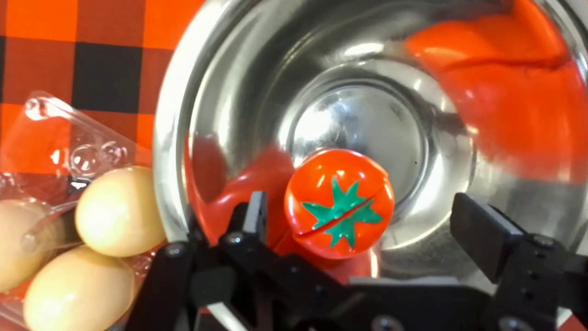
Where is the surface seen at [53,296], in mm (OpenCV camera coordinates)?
(-110, 59, 154)

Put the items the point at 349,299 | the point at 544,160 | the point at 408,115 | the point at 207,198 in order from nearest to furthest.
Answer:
1. the point at 349,299
2. the point at 207,198
3. the point at 544,160
4. the point at 408,115

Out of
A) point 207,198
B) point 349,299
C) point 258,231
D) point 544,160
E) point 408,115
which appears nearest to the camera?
point 349,299

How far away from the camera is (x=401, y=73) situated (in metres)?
0.194

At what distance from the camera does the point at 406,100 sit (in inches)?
7.87

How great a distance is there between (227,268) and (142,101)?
0.140 metres

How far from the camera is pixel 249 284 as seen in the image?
0.335 feet

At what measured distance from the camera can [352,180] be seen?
0.157 metres

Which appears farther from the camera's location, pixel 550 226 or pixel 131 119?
pixel 131 119

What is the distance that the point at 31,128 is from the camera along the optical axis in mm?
205

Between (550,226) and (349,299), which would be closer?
(349,299)

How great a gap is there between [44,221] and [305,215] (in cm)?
12.5

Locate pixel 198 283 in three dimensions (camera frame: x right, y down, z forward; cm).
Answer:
(-3.1, 3.8, 10.9)

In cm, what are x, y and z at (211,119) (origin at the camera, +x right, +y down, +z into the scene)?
(-3.8, -2.2, 15.4)

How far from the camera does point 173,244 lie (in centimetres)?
10.9

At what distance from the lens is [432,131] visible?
7.92 inches

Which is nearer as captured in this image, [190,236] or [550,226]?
[190,236]

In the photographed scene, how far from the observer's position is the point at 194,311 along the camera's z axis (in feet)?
0.343

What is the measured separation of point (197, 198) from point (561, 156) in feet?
0.576

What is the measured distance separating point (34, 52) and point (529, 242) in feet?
0.888

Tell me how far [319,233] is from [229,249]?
0.184 ft

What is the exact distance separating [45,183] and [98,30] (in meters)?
0.098

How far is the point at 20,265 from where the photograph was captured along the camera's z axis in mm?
160
